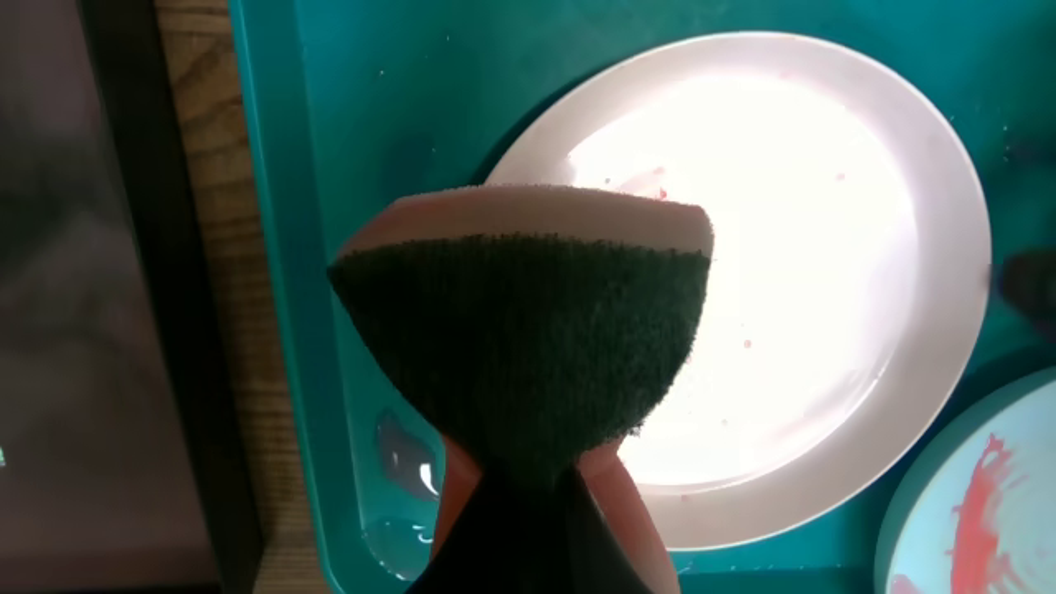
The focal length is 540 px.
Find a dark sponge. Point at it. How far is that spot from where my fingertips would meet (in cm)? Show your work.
Where the fingertips would meet: pixel (525, 488), depth: about 9.5 cm
Dark sponge: pixel (525, 329), depth: about 8.7 cm
Forward = object depth - fingertip depth = 8.7 - 9.5 = -0.8 cm
Right of the fingertips: about 0.0 cm
Down from the fingertips: about -2.9 cm
Total distance = sqrt(forward^2 + right^2 + down^2) = sqrt((-0.8)^2 + 0.0^2 + (-2.9)^2) = 3.0 cm
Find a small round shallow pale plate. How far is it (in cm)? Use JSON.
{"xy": [761, 126], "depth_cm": 18.2}
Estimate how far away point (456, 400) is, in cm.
8.9
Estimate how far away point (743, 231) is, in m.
0.194
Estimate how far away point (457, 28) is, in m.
0.168
